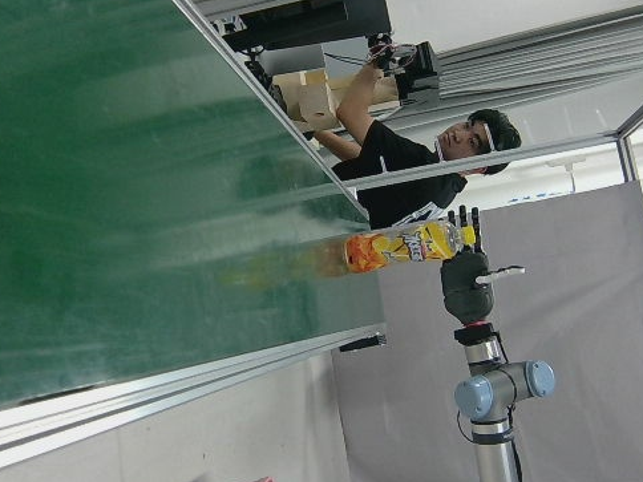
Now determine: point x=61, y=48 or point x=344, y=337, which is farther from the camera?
Point x=344, y=337

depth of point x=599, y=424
1.591m

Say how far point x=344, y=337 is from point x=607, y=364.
1.026m

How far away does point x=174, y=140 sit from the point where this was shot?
0.386m

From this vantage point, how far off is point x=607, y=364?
1.605m

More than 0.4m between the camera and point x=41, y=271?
No

